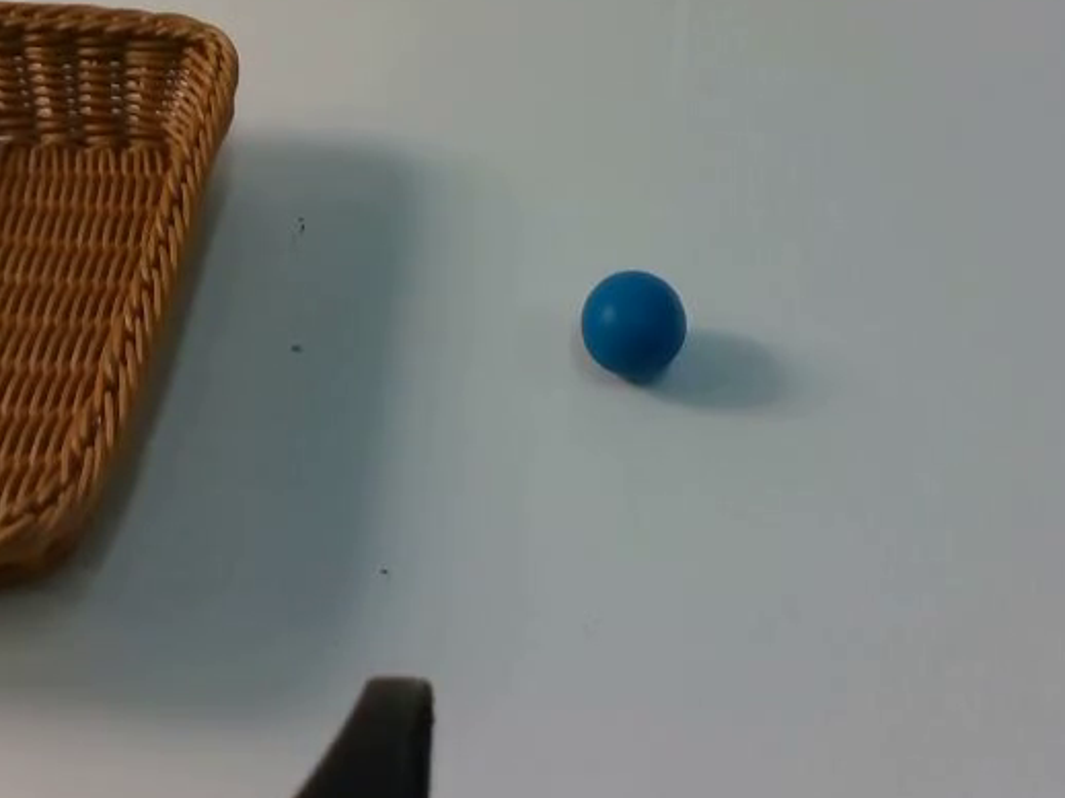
(1) Estimate how far from the lens the basket is.
Solution: Roughly 448 mm
(2) Looking at the picture, what's the actual width of the ball?
Solution: Roughly 42 mm
(3) What's the 3D distance the ball at (632, 321) to the basket at (157, 317)?
Solution: Roughly 177 mm
